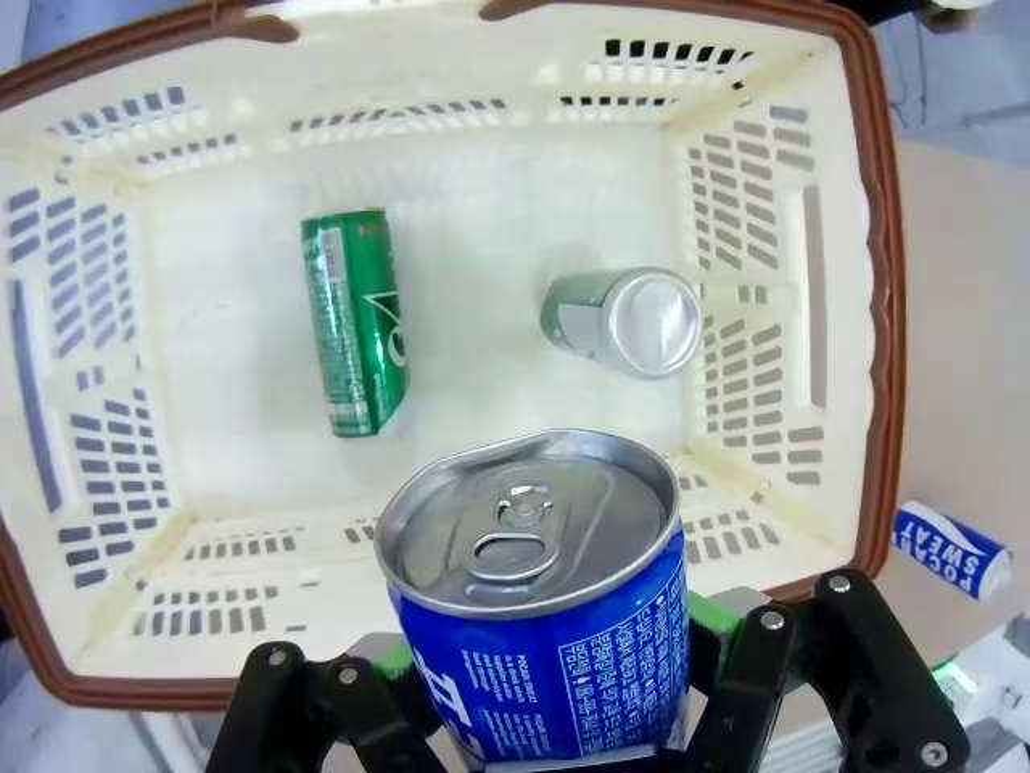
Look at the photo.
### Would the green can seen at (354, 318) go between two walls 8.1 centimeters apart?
yes

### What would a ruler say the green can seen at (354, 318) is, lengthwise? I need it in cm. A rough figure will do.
It's about 13 centimeters long.

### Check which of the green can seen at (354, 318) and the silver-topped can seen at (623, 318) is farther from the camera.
Probably the green can.

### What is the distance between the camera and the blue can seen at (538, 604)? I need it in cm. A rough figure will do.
Approximately 8 centimeters.

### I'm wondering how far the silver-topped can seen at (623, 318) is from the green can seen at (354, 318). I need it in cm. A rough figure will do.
Looks like 15 centimeters.

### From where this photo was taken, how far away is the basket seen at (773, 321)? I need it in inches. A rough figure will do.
Around 11 inches.

